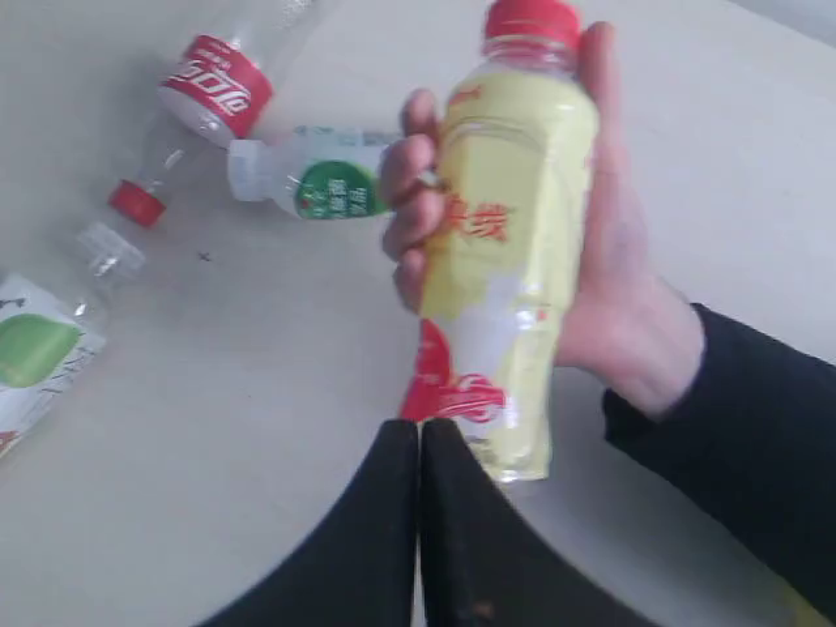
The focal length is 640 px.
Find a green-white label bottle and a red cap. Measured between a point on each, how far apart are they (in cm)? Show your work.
Green-white label bottle: at (320, 184), depth ≈ 40.0 cm
Red cap: at (532, 21), depth ≈ 23.8 cm
Difference in the image plane ≈ 10.7 cm
Depth difference = 40.0 − 23.8 = 16.2 cm
Distance = √(difference in the image plane² + depth difference²) = √(10.7² + 16.2²) = 19.4 cm
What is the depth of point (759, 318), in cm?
46.5
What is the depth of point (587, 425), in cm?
44.3
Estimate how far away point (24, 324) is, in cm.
38.3
